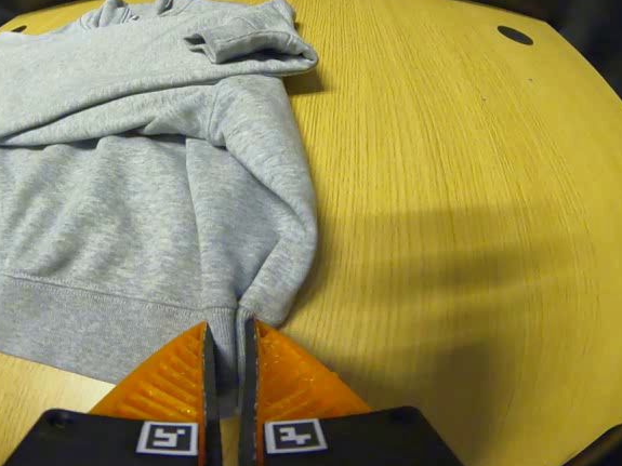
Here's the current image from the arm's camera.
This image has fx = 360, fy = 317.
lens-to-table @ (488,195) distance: 209 mm
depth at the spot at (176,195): 186 mm
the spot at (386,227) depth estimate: 191 mm
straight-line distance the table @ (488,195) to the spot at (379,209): 81 mm
